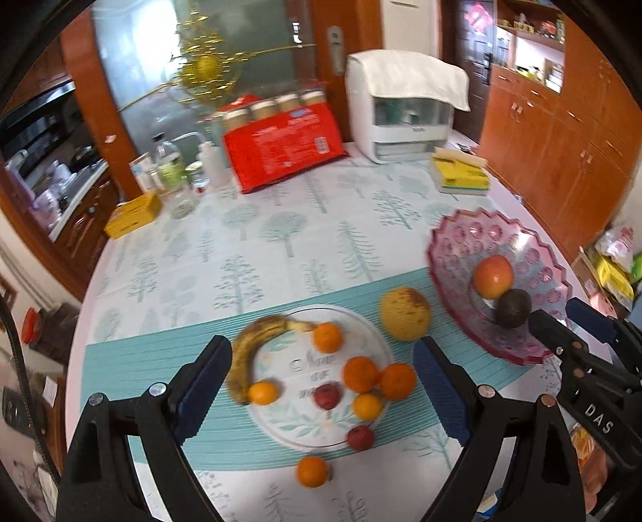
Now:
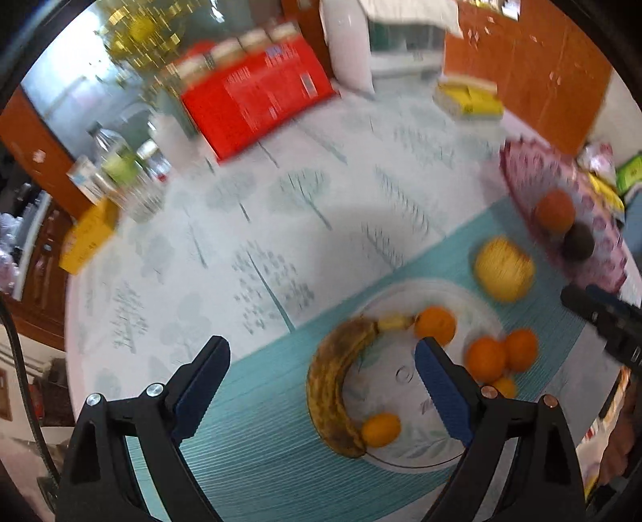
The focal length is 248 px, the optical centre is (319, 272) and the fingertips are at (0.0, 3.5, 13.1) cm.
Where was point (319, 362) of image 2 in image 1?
[243, 333]
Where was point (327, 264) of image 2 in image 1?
[278, 280]
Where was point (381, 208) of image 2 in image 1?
[332, 250]
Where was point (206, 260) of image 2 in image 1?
[207, 258]
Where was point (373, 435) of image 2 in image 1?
[255, 391]
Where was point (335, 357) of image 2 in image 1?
[251, 332]
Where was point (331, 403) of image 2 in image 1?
[238, 359]
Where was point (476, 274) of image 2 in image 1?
[381, 311]
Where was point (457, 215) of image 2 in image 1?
[391, 267]
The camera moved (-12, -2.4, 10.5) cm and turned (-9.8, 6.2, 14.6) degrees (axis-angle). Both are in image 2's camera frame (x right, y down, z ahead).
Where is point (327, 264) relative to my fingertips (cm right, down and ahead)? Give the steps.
Match in image 1: (278, 280)
Lens distortion: small
With the camera's turn undone = (278, 280) rotated by (9.8, -6.2, -14.6) degrees = (248, 251)
Disparity in x = 248 - 327 = -79 px
Pixels from centre = 248 - 319 = -71 px
Depth = (focal length · move right - pixels from centre · move ahead) / disparity = (248 · (-12) - (-71) · 10.5) / (-79) = (-2976 - (-745.5)) / (-79) = -2230.5 / (-79) = 28.2 cm
Right of the camera = (x - centre x) · depth / focal length = (327 - 319) · 28.2 / 248 = 0.9 cm
Down from the camera = (y - centre y) · depth / focal length = (264 - 272) · 28.2 / 248 = -0.9 cm
From the fingertips = (right, down, depth) - fingertips = (0.9, -0.9, 28.2) - (0.0, 3.5, 13.1) = (0.9, -4.4, 15.1) cm
Is that point where the fingertips would close? no
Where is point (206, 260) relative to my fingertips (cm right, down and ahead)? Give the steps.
Match in image 1: (207, 258)
Lens distortion: too large to triangulate
Estimated depth ≈ 30.7 cm
Right of the camera ≈ -15.1 cm
Down from the camera ≈ -1.6 cm
From the fingertips = (right, down, depth) - fingertips = (-15.1, -1.6, 30.7) - (0.0, 3.5, 13.1) = (-15.1, -5.1, 17.6) cm
Is that point where the fingertips would close? no
